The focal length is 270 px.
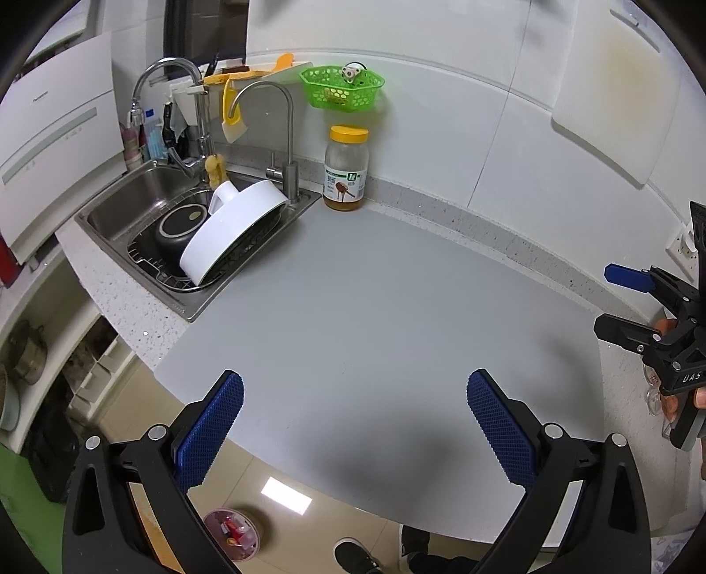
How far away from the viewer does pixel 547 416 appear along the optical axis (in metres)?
0.312

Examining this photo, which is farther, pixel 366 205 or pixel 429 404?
pixel 366 205

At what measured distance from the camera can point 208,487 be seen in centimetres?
78.0

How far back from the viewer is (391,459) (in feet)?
0.889

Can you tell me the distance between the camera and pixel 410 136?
0.463m

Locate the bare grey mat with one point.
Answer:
(375,309)

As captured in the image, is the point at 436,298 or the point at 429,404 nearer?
the point at 429,404

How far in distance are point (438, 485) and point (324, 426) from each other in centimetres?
15.5

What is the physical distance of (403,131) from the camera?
46.2cm

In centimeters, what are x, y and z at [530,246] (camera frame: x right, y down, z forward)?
(37.6, -11.2, 49.2)

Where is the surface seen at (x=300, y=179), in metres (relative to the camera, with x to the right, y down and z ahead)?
(-0.140, -0.303, 0.633)

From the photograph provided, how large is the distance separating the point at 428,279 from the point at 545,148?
0.346m

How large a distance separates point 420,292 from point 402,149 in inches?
11.78

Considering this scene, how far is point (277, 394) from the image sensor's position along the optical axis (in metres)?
0.306

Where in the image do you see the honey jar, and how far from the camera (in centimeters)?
[345, 168], 47.4 centimeters

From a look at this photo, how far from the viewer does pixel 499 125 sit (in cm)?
36.8

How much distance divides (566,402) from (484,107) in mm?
528

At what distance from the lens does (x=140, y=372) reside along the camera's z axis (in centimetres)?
102.0

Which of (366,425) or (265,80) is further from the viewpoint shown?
(265,80)
